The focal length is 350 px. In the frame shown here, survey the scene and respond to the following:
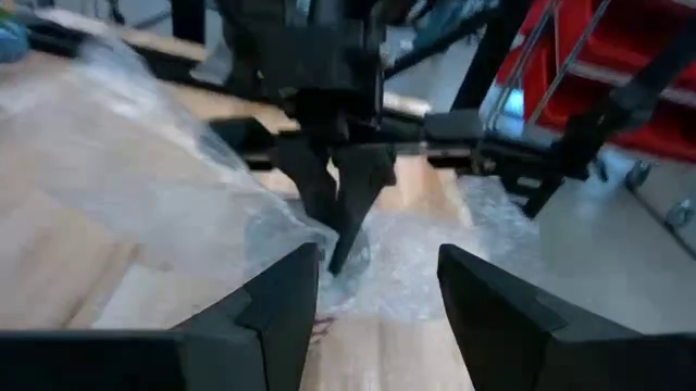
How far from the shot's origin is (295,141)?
0.753 ft

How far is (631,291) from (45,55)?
186.4cm

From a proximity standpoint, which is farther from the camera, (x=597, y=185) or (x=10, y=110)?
(x=597, y=185)

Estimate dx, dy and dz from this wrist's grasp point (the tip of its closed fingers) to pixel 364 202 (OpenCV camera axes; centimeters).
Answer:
(-0.2, -1.7, 11.2)

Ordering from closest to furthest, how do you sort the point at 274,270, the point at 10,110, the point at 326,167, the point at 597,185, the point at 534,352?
1. the point at 534,352
2. the point at 274,270
3. the point at 326,167
4. the point at 10,110
5. the point at 597,185

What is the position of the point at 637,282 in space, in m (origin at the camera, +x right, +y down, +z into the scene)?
(1.164, 0.343, 1.414)

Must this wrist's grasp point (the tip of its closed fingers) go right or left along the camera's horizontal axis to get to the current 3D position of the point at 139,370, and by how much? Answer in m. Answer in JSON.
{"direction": "left", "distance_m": 0.031}

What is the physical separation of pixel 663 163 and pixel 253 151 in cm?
215.4

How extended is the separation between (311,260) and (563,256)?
1621 mm

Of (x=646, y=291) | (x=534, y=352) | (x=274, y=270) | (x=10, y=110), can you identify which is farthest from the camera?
(x=646, y=291)

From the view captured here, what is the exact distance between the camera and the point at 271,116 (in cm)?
54.1

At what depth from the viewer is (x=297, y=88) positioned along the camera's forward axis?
0.202 metres

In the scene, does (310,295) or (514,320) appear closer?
(514,320)

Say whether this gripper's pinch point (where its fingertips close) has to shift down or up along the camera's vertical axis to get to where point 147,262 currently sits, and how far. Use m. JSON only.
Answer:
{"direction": "down", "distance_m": 0.037}

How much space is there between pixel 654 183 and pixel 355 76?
2721mm

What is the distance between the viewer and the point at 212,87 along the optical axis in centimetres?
56.1

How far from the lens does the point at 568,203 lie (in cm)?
175.7

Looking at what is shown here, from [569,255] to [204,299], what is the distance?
5.100 ft

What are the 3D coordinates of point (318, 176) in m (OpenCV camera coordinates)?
(-0.021, -0.014, 0.225)

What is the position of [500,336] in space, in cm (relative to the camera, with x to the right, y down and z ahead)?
(3.1, 2.8, 7.2)

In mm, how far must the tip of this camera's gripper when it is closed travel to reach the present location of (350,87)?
130

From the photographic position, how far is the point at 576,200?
180.5 cm

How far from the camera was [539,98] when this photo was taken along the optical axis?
61.37 inches

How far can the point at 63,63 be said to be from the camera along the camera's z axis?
52.0 cm

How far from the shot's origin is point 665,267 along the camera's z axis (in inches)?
60.35

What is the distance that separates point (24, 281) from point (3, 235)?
5.8cm
